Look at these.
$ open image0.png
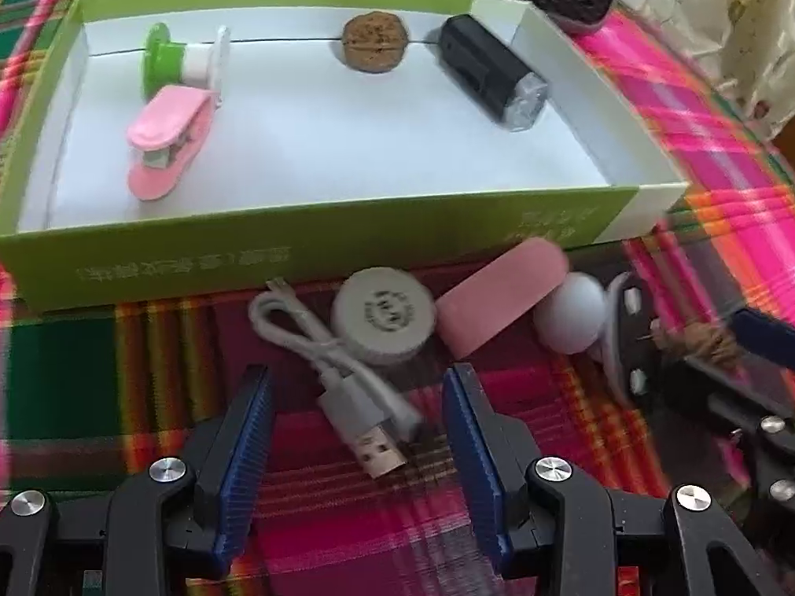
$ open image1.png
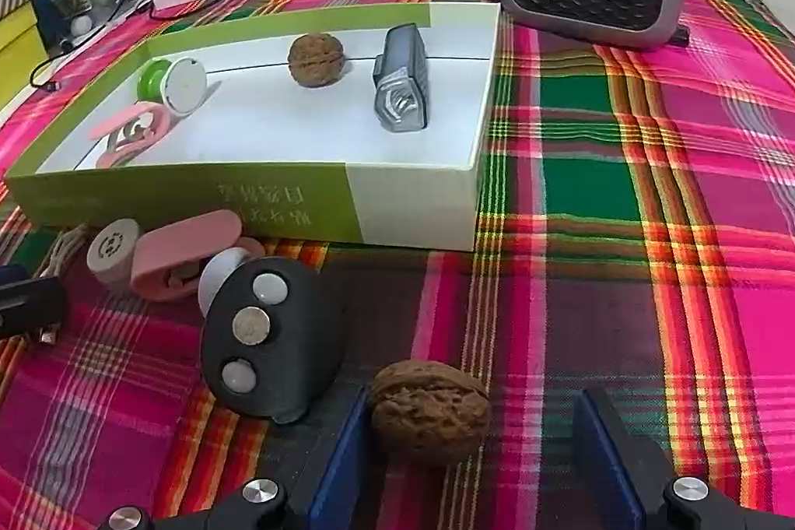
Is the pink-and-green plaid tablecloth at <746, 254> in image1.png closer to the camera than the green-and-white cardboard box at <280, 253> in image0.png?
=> no
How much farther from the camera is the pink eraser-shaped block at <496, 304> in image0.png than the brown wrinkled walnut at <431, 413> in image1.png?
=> 26 mm
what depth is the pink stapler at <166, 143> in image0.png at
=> 136 mm
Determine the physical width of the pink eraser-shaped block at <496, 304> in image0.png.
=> 18 mm
